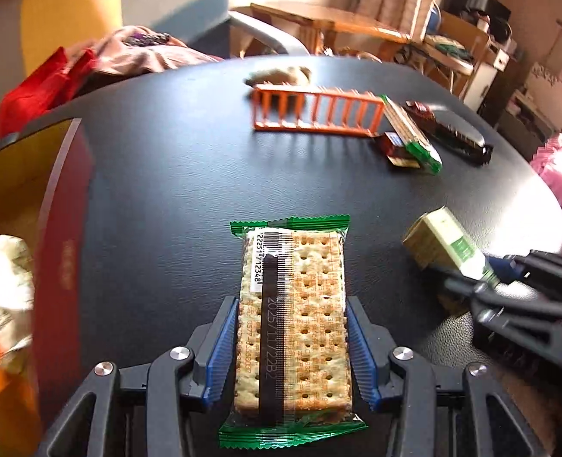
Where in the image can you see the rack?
(318, 114)

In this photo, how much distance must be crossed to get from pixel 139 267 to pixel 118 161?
4.96 inches

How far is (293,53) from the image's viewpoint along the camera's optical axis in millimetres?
509

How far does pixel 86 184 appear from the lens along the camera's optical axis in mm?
184

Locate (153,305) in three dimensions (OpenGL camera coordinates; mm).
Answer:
(-80, -48, -148)

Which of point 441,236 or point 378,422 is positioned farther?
point 441,236

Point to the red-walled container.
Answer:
(61, 254)

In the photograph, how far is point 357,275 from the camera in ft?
0.575

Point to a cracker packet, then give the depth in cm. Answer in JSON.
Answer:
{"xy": [294, 319], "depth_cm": 10.5}

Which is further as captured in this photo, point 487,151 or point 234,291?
point 487,151

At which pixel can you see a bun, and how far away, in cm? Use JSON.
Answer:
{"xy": [281, 75], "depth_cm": 28.4}

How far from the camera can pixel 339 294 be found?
11.2 cm

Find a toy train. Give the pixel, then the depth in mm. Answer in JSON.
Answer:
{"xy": [451, 133], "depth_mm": 295}

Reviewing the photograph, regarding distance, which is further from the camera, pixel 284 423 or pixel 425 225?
pixel 425 225

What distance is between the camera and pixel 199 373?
0.232 feet

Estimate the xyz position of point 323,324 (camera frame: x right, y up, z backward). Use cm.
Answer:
(1.7, -4.0, -10.4)

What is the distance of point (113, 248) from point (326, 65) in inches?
17.75

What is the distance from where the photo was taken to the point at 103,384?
57 mm

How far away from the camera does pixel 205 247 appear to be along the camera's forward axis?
0.177m

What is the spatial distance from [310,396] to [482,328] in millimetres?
81

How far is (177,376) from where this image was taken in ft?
0.224
